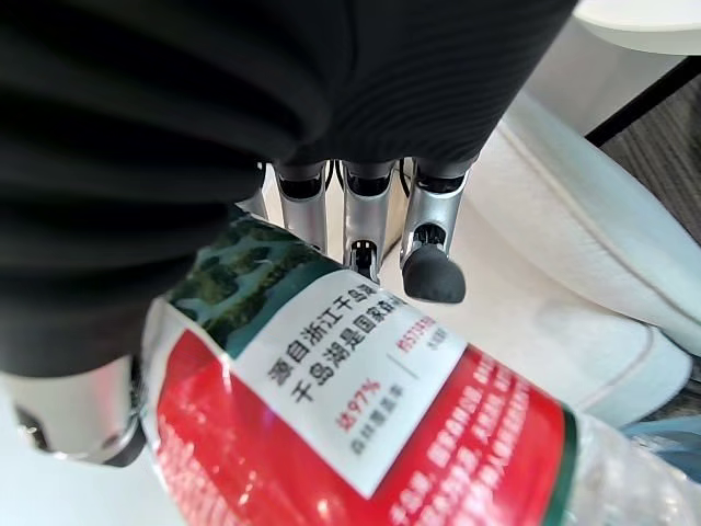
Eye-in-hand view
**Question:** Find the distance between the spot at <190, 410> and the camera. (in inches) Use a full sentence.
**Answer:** Along the camera's viewing axis, the spot at <190, 410> is 2.7 inches out.

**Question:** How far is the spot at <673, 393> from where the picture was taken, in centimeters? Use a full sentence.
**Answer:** The range from the camera to the spot at <673, 393> is 36.1 centimeters.

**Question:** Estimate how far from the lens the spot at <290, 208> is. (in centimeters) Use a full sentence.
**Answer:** The distance between the lens and the spot at <290, 208> is 14.1 centimeters.

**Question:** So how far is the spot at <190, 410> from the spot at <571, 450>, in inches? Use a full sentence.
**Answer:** The actual distance between the spot at <190, 410> and the spot at <571, 450> is close to 2.9 inches.

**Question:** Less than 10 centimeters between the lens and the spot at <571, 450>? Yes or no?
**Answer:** Yes

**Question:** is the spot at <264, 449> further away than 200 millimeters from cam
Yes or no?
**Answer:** No

